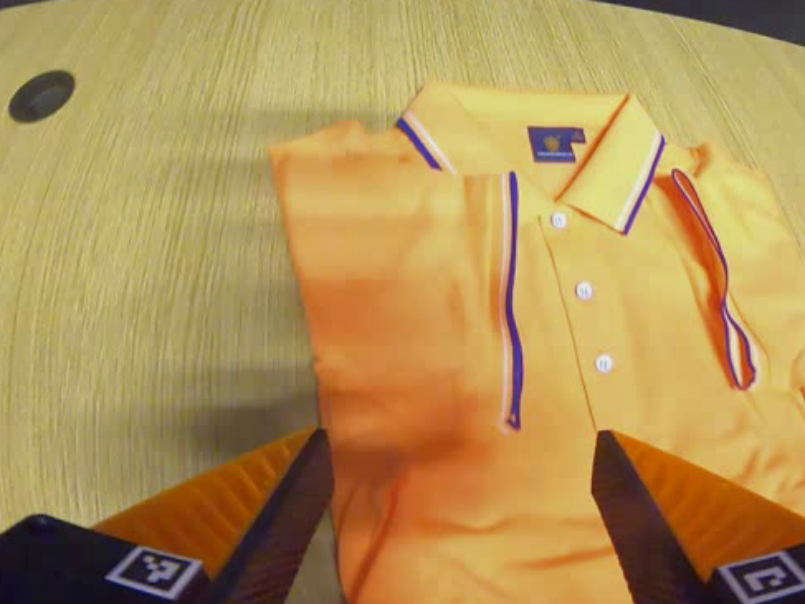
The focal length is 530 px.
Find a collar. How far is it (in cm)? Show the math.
Position in the image: (615, 177)
Edges: (420, 91), (655, 175)
Apparent span = √((655 − 420)² + (175 − 91)²) = 250 px
Actual span ≈ 16.4 cm
Depth = focal length × actual span / apparent span = 530 × 16.4 / 250 = 34.8 cm
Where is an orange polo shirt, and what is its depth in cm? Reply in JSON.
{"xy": [549, 260], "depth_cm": 28.2}
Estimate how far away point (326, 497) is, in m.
0.14
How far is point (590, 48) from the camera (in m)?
0.41
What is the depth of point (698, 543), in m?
0.08
